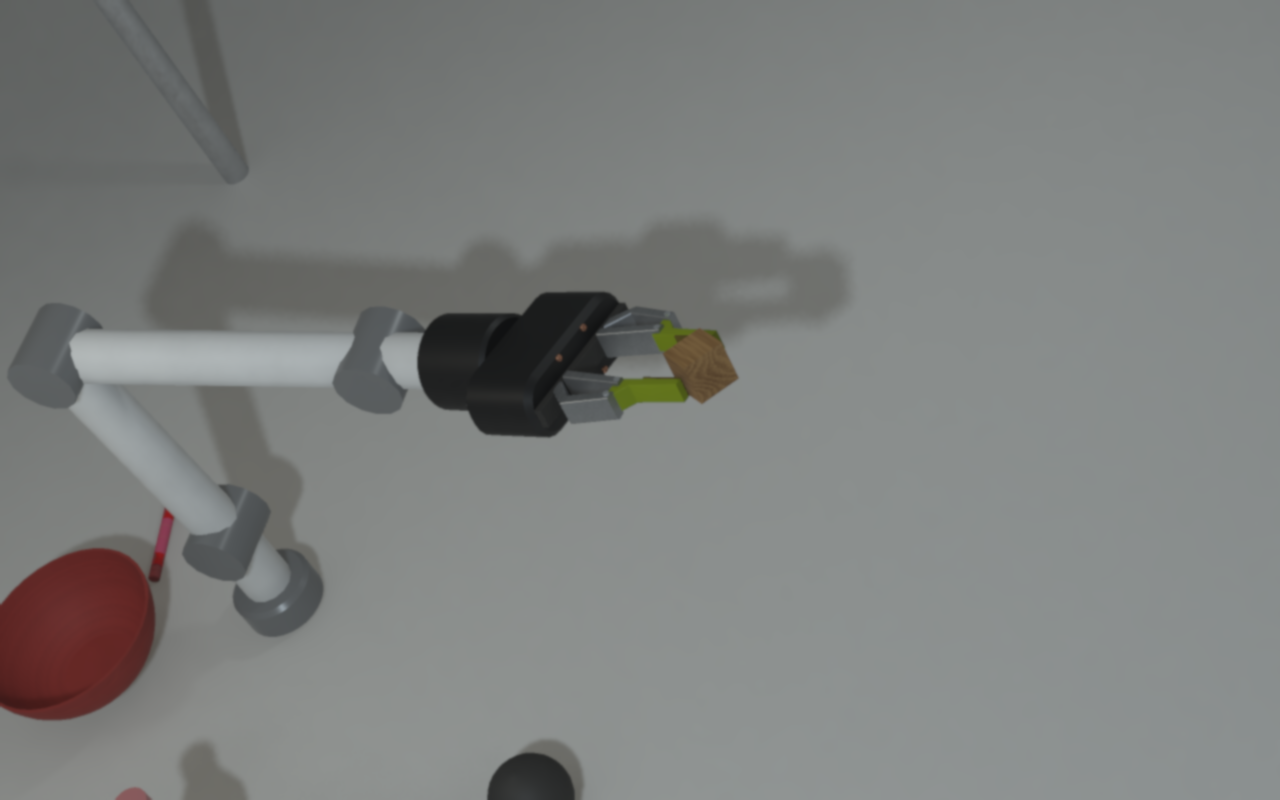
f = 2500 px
[request] From where this photo was taken, how far away is the block at (701, 365) in centimeters? No need to be exact. Answer in JSON.
[reply] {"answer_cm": 169}
[request] distance from camera to point (282, 557) in centimeters? No need to be exact. Answer in JSON.
[reply] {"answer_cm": 216}
[request] Nearer to camera: point (412, 335), or the bowl at (74, 635)? Answer in JSON.
[reply] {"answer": "point (412, 335)"}
[request] Work out how far point (71, 299) is from the camera's viewpoint. (Unit: centimeters) No need to be exact. Answer in JSON.
[reply] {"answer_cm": 256}
[request] What's the camera's distance to point (134, 387) in centimeters? No need to be exact. Answer in JSON.
[reply] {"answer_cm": 243}
[request] What's the z-distance of point (74, 594) from the camera in centimeters? No need to be exact. Answer in JSON.
[reply] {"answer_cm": 223}
[request] Pick the nearer of point (190, 284) and point (1216, 453). Answer in JSON.
[reply] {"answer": "point (1216, 453)"}
[request] How distant is the bowl at (74, 635) from the block at (701, 365) in centimeters? No need to be exact. Answer in JSON.
[reply] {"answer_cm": 81}
